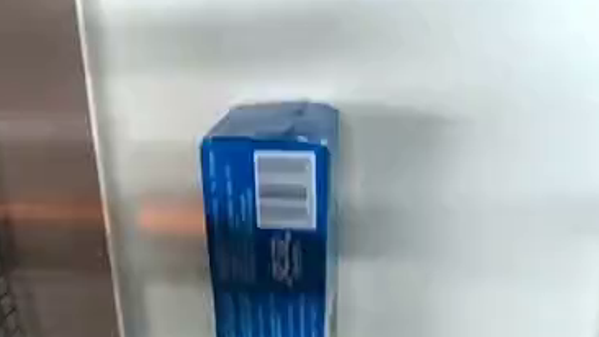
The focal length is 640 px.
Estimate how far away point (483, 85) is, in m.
0.291
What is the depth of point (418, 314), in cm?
33.9
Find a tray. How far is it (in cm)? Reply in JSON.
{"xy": [503, 121], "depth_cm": 29.4}
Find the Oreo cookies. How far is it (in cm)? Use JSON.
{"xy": [272, 283], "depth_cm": 27.9}
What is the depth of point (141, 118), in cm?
33.8
